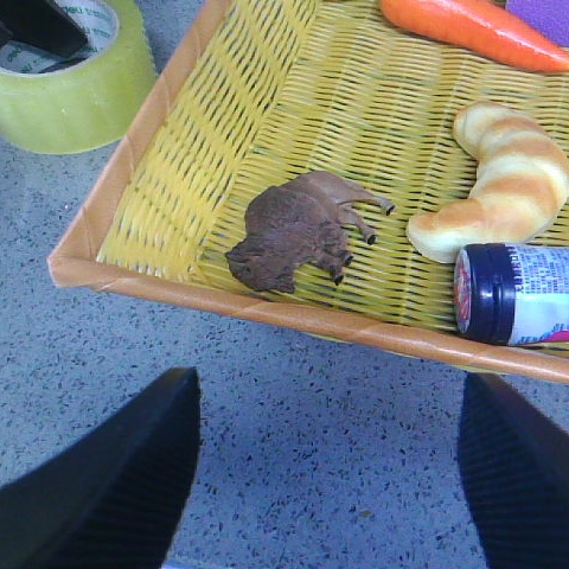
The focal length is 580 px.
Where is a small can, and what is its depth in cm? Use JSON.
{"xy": [555, 295], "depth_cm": 25.5}
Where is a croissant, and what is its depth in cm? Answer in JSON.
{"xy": [496, 183], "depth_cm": 30.1}
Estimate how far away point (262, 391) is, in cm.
28.0
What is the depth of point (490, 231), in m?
0.291
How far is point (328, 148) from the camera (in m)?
0.354
